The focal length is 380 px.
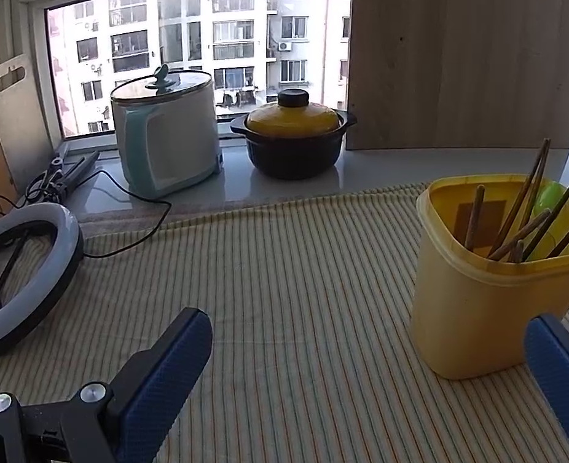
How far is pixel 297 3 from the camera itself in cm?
62.1

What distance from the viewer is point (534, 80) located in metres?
0.605

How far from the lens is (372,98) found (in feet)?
2.053

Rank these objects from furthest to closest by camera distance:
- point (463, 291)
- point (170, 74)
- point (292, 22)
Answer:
point (292, 22)
point (170, 74)
point (463, 291)

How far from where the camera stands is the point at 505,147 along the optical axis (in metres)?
0.686

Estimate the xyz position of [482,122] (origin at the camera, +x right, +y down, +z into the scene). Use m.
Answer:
(0.387, -0.218, 0.654)

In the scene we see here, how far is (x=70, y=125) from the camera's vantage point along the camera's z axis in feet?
2.354

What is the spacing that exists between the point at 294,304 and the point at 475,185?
0.206 meters

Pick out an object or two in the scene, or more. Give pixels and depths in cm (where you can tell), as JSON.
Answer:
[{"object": "white-and-teal cooker", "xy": [166, 138], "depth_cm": 50.7}, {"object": "yellow plastic tub", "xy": [492, 304], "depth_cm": 21.4}, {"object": "yellow-lidded black pot", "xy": [292, 138], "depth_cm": 53.2}, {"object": "ring light", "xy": [10, 273]}, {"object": "striped cloth", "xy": [271, 310], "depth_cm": 36.8}, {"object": "wooden board", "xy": [467, 46], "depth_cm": 57.2}]

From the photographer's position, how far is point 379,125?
25.73 inches

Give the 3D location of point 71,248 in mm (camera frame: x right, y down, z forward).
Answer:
(-244, 22, 382)

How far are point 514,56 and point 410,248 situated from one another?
1.584 ft

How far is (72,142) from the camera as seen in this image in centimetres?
71.3

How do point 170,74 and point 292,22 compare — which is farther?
point 292,22

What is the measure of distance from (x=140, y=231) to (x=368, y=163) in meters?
0.388

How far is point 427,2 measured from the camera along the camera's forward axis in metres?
0.530

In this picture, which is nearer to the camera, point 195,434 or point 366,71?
point 195,434

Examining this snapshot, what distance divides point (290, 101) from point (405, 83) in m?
0.222
